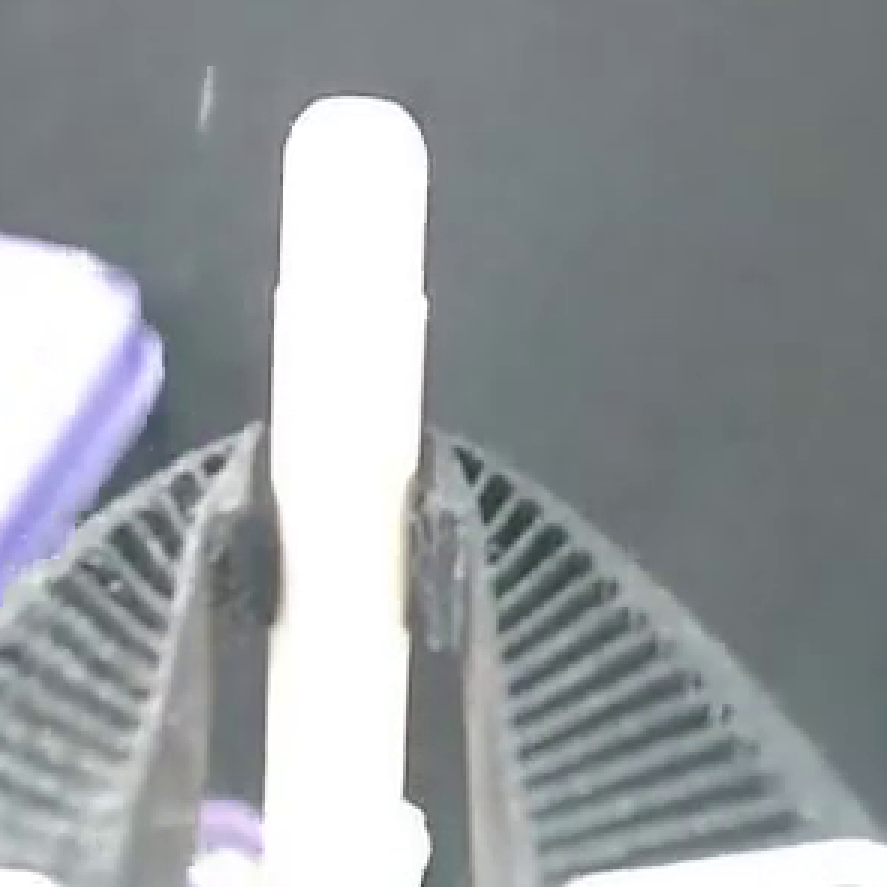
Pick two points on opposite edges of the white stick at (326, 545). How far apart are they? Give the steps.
Actual size ≈ 1.2 cm
Edge pixels: (283, 544), (403, 547)
Size in pixels = sqrt((403 - 283)^2 + (547 - 544)^2) = 120 px
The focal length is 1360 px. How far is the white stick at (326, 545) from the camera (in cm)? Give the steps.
Distance from the camera = focal length * actual size / size in pixels = 1360 * 1.2 / 120 = 13.6 cm
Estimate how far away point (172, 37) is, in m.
0.346
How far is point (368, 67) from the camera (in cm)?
34.2
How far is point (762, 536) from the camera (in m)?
0.303
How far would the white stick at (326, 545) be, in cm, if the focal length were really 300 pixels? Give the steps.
Distance from the camera = focal length * actual size / size in pixels = 300 * 1.2 / 120 = 3.0 cm
